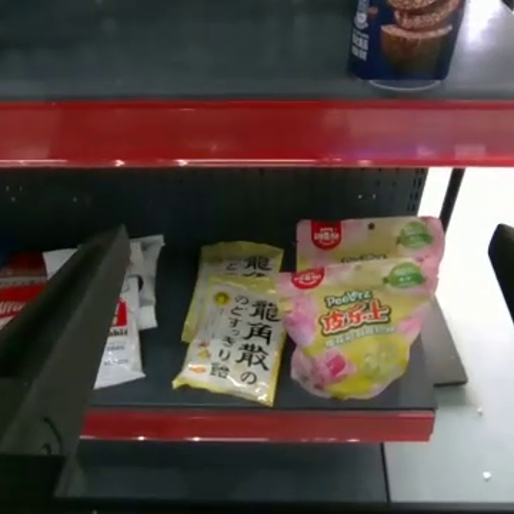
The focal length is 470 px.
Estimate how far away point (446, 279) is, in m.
1.46
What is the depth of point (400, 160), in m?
0.30
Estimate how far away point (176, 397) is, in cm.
60.5
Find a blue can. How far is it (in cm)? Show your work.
Pixel: (404, 34)
Opposite edges: (350, 45), (454, 45)
Apparent size = 454 − 350 = 104 px
True size ≈ 6.1 cm
Depth = focal length × true size / apparent size = 470 × 6.1 / 104 = 27.6 cm
